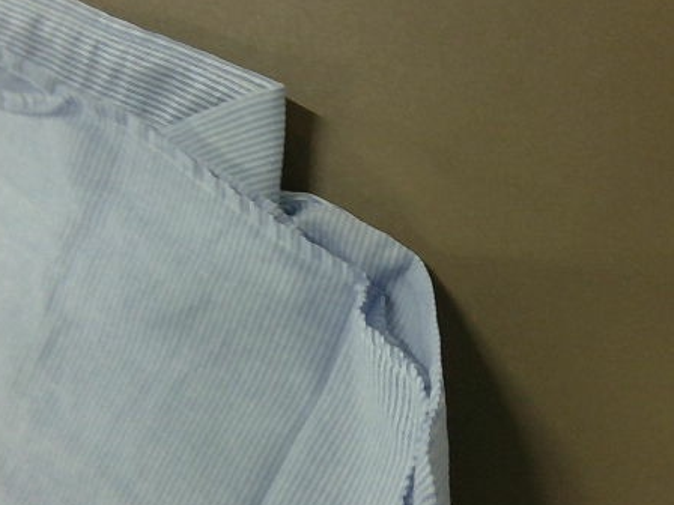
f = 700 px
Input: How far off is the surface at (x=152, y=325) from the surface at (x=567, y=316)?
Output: 15.2 centimeters
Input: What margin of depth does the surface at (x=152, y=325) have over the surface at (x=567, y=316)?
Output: 4.2 centimeters
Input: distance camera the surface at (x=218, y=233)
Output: 25.1 centimeters
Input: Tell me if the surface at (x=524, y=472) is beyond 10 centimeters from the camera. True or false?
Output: true
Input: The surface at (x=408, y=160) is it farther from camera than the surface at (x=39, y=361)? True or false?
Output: false
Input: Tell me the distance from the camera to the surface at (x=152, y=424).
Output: 27.0 centimeters
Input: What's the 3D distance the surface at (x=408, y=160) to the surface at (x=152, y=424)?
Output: 14.0 centimeters
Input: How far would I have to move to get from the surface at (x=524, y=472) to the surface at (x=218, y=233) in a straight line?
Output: 13.4 centimeters
